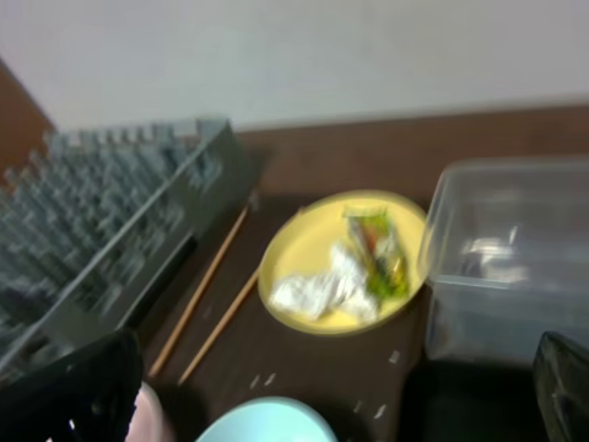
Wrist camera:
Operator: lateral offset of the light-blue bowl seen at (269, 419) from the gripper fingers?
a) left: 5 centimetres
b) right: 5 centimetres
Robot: a) left: 5 centimetres
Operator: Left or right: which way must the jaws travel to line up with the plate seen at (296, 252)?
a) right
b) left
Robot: b) left
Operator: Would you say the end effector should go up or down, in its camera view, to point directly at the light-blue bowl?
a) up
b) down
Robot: b) down
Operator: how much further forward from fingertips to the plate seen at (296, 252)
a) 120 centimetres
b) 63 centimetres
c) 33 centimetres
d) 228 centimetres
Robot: c) 33 centimetres
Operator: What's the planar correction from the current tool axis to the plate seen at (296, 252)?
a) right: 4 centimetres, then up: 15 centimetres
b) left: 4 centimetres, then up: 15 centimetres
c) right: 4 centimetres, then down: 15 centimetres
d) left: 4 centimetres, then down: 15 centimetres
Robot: d) left: 4 centimetres, then down: 15 centimetres
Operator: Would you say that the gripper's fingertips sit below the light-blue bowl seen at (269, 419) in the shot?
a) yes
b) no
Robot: b) no
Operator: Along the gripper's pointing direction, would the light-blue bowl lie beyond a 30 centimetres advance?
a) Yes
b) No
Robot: b) No
